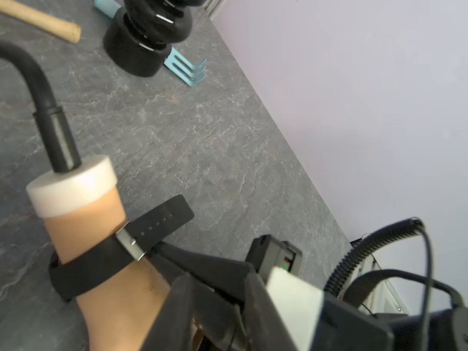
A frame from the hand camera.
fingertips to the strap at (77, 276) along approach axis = 0.041m
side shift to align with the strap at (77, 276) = left 0.080m
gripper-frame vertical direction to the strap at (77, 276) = down
